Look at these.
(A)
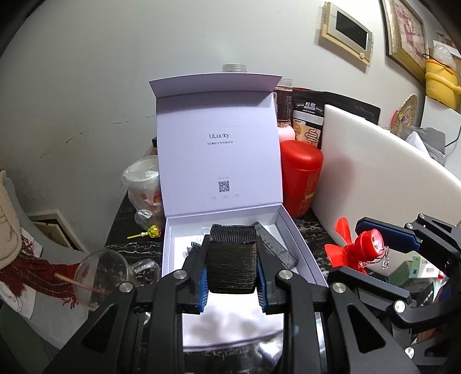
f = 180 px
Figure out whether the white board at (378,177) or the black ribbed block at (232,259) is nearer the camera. The black ribbed block
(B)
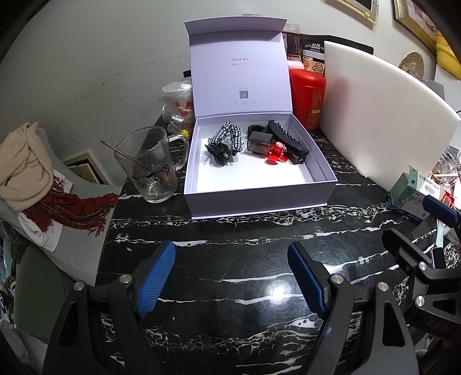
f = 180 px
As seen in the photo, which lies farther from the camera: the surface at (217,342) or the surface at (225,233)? The surface at (225,233)
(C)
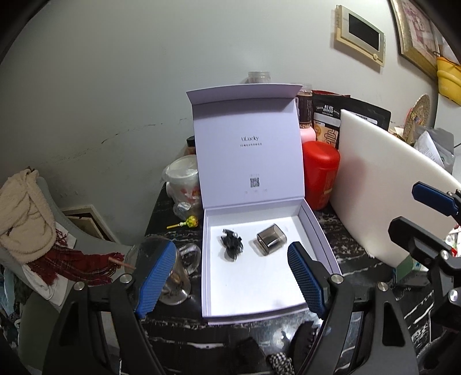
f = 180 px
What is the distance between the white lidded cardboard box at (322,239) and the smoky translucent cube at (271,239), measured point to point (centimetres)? 10.1 cm
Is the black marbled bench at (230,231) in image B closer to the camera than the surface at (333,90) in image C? Yes
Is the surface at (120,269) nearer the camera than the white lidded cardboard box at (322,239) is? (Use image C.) No
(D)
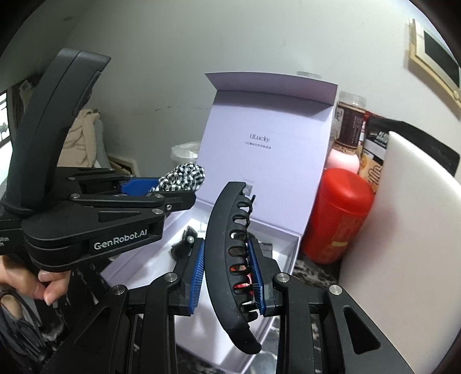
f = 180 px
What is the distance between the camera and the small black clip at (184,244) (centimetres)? 27.6 cm
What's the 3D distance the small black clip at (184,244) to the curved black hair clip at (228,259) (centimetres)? 19.0 cm
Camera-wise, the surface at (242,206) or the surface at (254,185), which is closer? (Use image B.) The surface at (242,206)
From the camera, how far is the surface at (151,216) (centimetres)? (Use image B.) 28.0 cm
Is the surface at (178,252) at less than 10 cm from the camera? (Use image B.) No
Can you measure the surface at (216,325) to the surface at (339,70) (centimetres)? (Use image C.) 73.1 cm
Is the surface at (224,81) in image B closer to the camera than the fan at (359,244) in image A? No
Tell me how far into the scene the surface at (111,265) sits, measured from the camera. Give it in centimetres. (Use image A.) 18.3 cm
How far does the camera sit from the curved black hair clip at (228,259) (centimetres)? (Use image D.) 10.4 cm
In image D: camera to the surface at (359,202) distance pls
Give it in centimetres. 19.6 cm
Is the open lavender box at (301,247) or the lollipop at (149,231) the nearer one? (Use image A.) The open lavender box
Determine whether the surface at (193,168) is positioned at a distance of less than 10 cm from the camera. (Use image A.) No
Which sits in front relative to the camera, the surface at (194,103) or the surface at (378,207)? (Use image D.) The surface at (378,207)
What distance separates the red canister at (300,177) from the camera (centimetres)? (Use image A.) 32.3 cm
